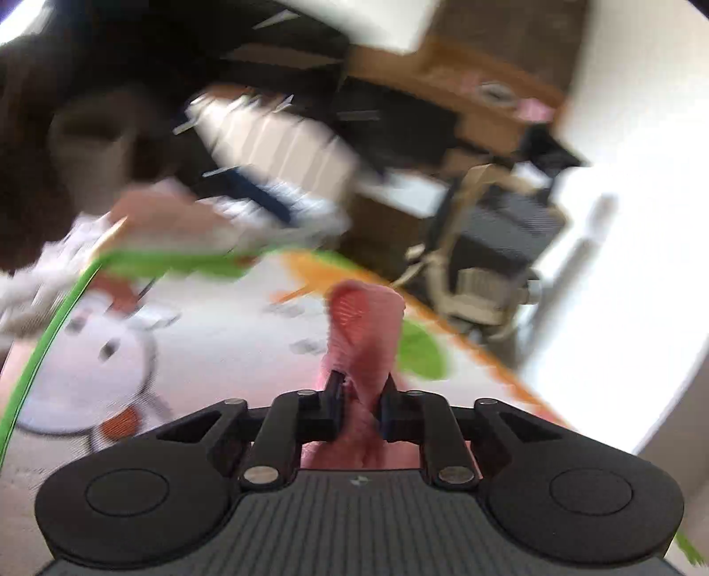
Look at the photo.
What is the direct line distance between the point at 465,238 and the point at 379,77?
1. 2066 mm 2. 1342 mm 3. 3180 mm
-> 2
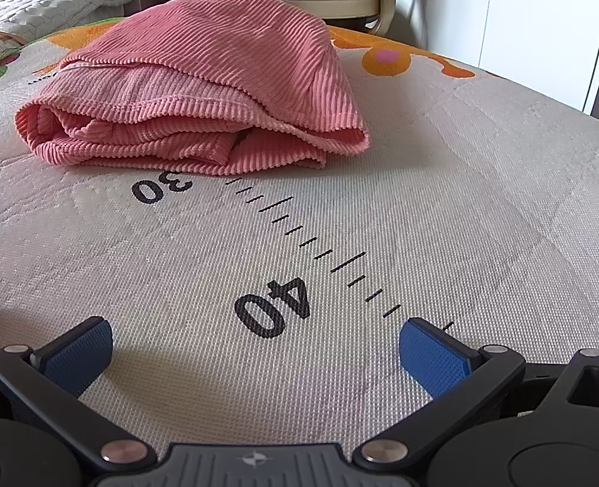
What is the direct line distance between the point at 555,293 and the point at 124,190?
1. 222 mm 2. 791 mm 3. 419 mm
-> 1
